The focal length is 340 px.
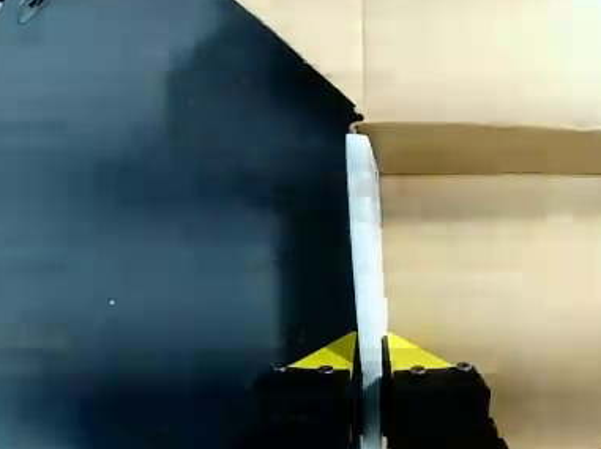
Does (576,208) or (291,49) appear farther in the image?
(291,49)

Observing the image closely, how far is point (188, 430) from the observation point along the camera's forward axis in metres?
0.121

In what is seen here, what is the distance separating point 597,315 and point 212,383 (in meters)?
0.165

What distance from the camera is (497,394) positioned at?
0.105 meters

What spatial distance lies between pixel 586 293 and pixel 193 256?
163 millimetres

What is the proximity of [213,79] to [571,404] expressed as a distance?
22.2cm

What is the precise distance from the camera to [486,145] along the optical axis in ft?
0.300

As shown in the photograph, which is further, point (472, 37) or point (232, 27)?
point (232, 27)

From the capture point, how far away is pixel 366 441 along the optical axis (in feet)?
0.297

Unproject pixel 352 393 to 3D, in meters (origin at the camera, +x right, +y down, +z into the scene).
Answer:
(0.011, 0.043, 0.076)

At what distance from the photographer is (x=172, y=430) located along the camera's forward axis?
4.81 inches

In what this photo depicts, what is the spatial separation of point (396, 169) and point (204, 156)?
0.078m

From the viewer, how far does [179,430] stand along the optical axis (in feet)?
0.400

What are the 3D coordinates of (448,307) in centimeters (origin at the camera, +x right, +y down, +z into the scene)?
(5.3, 3.2, 11.1)

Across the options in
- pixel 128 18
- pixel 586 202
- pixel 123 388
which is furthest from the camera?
pixel 128 18

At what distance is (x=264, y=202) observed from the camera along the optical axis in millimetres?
127

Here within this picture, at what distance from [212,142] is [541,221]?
0.138 metres

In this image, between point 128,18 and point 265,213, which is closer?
point 265,213

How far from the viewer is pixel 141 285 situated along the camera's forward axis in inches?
5.22

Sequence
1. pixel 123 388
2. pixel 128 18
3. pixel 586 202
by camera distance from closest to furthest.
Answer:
pixel 586 202 → pixel 123 388 → pixel 128 18

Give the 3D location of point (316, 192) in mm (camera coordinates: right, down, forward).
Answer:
(6, -12, 125)

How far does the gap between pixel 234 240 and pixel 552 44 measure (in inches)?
6.29

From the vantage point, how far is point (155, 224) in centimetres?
13.5
